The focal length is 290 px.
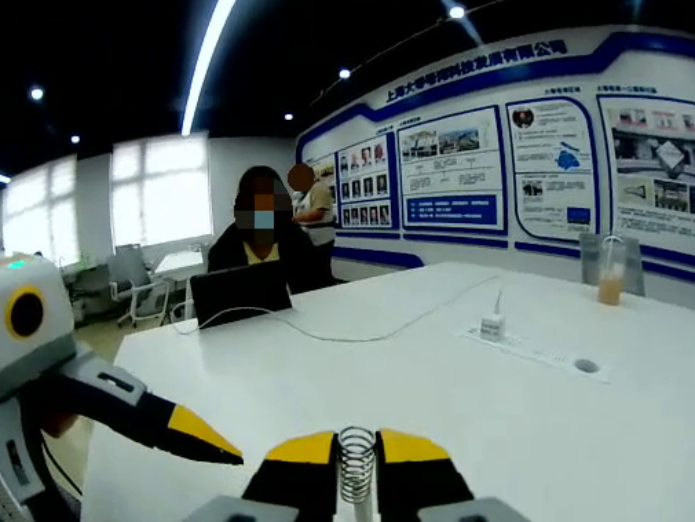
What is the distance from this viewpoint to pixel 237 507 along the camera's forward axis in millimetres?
44

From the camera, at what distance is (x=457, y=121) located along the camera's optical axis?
221.3cm

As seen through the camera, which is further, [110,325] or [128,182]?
[128,182]

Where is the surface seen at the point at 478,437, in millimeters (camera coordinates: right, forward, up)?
(123, 215, -163)

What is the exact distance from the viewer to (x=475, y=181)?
2200mm

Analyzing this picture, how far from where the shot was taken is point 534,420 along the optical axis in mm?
217

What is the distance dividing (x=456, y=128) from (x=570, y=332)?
2316 millimetres

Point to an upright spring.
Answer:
(354, 471)

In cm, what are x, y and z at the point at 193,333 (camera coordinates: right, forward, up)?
(-32.9, 53.8, -14.6)

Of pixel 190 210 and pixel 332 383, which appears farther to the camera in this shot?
pixel 190 210

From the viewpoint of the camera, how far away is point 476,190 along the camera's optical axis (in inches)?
86.79

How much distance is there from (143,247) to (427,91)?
4364mm

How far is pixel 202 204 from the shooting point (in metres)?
4.184

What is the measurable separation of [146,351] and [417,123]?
2848 mm

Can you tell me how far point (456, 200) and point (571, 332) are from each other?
218.7cm

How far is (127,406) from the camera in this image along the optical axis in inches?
4.36

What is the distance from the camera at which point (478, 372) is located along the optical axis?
33.1 centimetres

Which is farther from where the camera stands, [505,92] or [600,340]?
[505,92]
